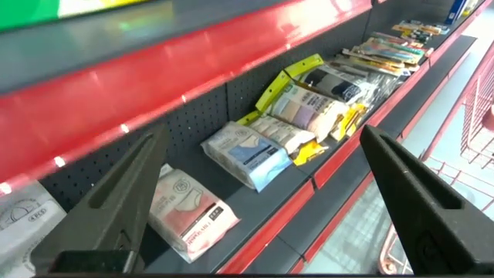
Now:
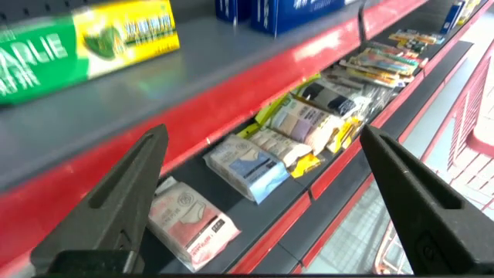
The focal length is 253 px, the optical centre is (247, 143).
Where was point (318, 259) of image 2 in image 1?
[320, 254]
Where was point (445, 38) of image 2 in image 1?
[450, 28]
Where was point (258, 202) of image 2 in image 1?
[259, 190]
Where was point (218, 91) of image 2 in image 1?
[212, 32]
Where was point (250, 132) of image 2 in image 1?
[250, 119]
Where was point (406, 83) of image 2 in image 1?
[411, 72]
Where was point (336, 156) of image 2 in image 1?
[340, 144]
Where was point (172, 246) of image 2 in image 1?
[166, 235]
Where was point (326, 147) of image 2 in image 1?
[330, 134]
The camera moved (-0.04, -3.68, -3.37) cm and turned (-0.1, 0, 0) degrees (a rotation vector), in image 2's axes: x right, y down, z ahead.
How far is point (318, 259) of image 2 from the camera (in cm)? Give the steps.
Match in image 1: (320, 254)
Lens distortion: small
With the camera's turn undone = (320, 254) rotated by (0.1, 0, 0) degrees = (320, 253)
Shift in y = 253 - 259 = -6 px, too small to triangulate
Depth by eye ≈ 103.2 cm
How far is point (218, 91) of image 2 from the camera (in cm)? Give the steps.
Match in image 1: (212, 32)
Lens distortion: small
With the camera's turn undone = (212, 32) rotated by (0.1, 0, 0) degrees = (212, 31)
Shift in y = 31 - 91 = -60 px
Pixels from centre = 31 - 143 = -112 px
Depth = (focal length × move down - pixels from centre × move ahead) / shift = (253 × (-3.68) - (-112) × (-3.37)) / (-60) = (-931.04 - 377.44) / (-60) = -1308.48 / (-60) = 21.8 cm
